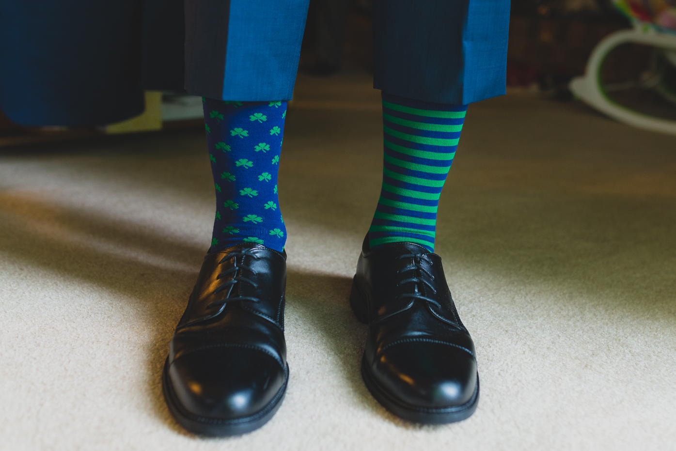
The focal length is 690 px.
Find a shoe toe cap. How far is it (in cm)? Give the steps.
Pixel: (225, 382)
Edges: (171, 383), (284, 379)
Apparent span = √((284 - 171)² + (383 - 379)²) = 113 px
True span ≈ 10.2 cm
Depth = focal length · true span / apparent span = 690 · 10.2 / 113 = 62.3 cm
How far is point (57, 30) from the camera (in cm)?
114.1
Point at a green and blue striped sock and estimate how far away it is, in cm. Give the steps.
Pixel: (414, 168)
Edges: (400, 241), (428, 102)
Apparent span = √((428 - 400)² + (241 - 102)²) = 142 px
True span ≈ 16.1 cm
Depth = focal length · true span / apparent span = 690 · 16.1 / 142 = 78.2 cm
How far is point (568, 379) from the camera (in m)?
0.707
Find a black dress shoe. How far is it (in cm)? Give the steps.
Pixel: (229, 345)
Edges: (210, 434), (253, 243)
Apparent span = √((253 - 210)² + (434 - 243)²) = 196 px
True span ≈ 18.6 cm
Depth = focal length · true span / apparent span = 690 · 18.6 / 196 = 65.5 cm
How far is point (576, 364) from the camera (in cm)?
73.3
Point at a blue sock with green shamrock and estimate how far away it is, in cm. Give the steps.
Pixel: (246, 171)
Edges: (242, 102), (249, 241)
Apparent span = √((249 - 242)² + (241 - 102)²) = 139 px
True span ≈ 15.0 cm
Depth = focal length · true span / apparent span = 690 · 15.0 / 139 = 74.5 cm
